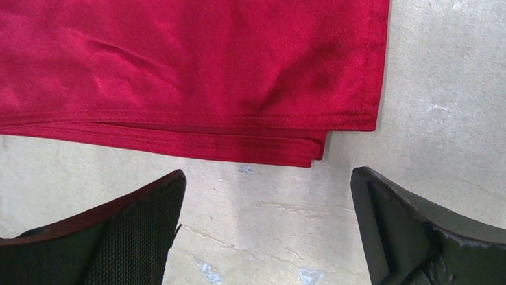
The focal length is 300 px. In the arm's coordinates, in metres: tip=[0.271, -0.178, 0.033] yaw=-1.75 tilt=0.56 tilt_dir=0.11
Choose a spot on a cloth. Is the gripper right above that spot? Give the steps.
Cloth: pixel (203, 57)
Where the gripper would land: (281, 158)
Gap right in the image ≈ -0.041 m
Gap up in the image ≈ 0.056 m
Image right, in the arm's axes = (cos(yaw), sin(yaw)) = (cos(-1.75), sin(-1.75)) = (-0.178, -0.984)
Image up, in the arm's axes = (-sin(yaw), cos(yaw)) = (0.984, -0.178)
Move = gap right * image right + gap up * image up = -0.041 * (-0.178, -0.984) + 0.056 * (0.984, -0.178) = (0.062, 0.030) m
Goal = tip + move = (0.271, -0.178) + (0.062, 0.030) = (0.333, -0.148) m
Length of the move = sqrt(0.062^2 + 0.030^2) = 0.069 m
Lined up (within 0.02 m)? 0.069 >= 0.02, so no
